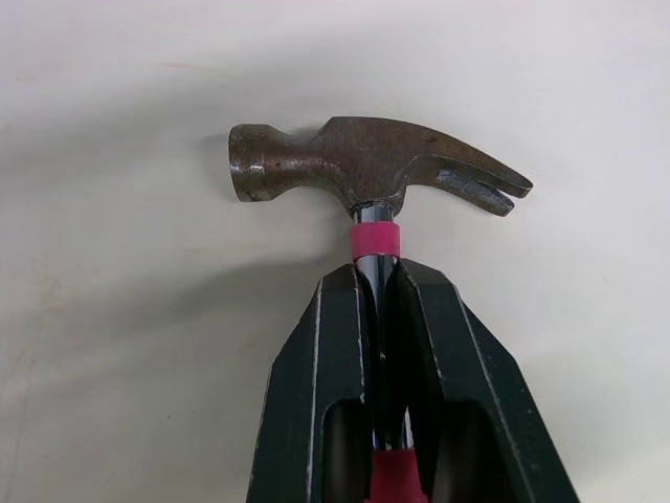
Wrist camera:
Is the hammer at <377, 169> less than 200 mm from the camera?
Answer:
Yes.
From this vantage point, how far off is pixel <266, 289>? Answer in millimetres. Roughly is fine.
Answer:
102
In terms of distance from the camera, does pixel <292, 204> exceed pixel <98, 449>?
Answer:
Yes.
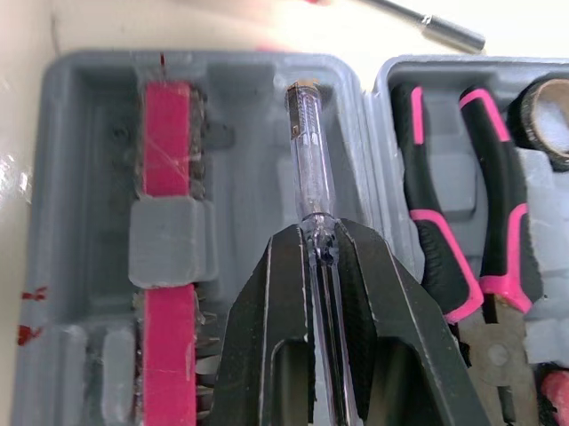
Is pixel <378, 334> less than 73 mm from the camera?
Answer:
Yes.
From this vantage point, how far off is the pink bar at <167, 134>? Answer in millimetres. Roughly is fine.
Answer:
126
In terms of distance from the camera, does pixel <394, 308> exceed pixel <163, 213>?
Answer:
No.
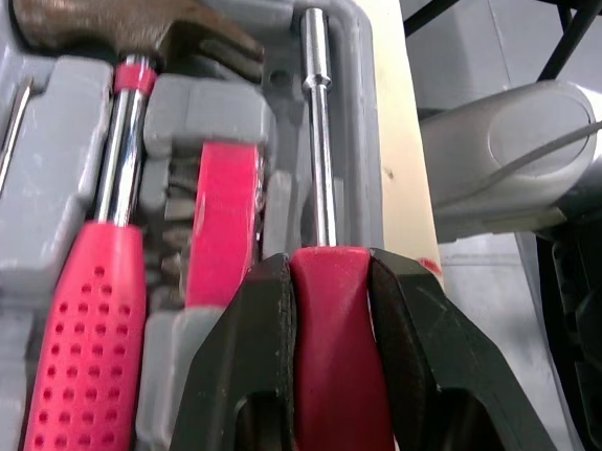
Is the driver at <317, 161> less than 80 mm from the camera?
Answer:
No.
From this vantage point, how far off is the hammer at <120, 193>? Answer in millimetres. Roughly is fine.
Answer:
108
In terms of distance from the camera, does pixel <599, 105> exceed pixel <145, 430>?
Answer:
Yes.
